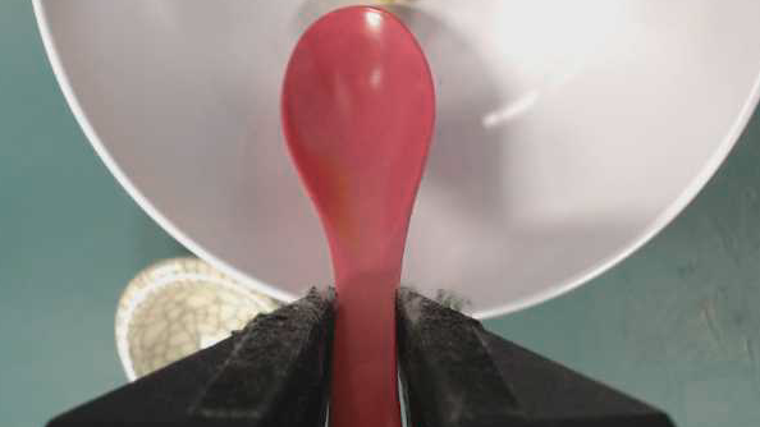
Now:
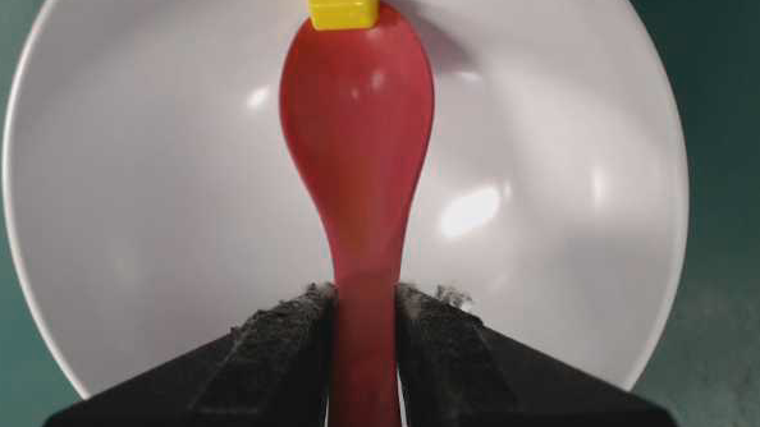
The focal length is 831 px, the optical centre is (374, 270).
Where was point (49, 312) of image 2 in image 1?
[73, 65]
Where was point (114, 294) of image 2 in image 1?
[144, 50]
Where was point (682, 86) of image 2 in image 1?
out of view
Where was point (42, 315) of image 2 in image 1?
[65, 67]
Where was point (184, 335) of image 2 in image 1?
[219, 104]
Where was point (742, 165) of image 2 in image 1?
out of view
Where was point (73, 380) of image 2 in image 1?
[99, 145]
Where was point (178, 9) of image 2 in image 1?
out of view
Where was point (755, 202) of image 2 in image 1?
out of view
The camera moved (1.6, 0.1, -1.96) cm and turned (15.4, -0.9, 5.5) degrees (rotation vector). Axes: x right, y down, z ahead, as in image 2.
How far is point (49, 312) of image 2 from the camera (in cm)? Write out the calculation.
In image 1: (73, 65)
Lens distortion: small
Corrected for the turn = (73, 65) rotated by (-15.4, 0.9, -5.5) degrees = (88, 321)
Disparity in x = 88 - 49 = 39 px
Pixels from centre = 88 - 374 = -286 px
Depth = (focal length · move right - pixels from centre · move ahead) / disparity = (831 · 1.6 - (-286) · (-1.96)) / 39 = (1329.6 - 560.56) / 39 = 769.04 / 39 = 19.7 cm
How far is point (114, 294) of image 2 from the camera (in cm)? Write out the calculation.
In image 1: (144, 50)
Lens distortion: small
Corrected for the turn = (144, 50) rotated by (-15.4, 0.9, -5.5) degrees = (156, 300)
Disparity in x = 156 - 114 = 42 px
Pixels from centre = 156 - 374 = -218 px
Depth = (focal length · move right - pixels from centre · move ahead) / disparity = (831 · 1.6 - (-218) · (-1.96)) / 42 = (1329.6 - 427.28) / 42 = 902.32 / 42 = 21.5 cm
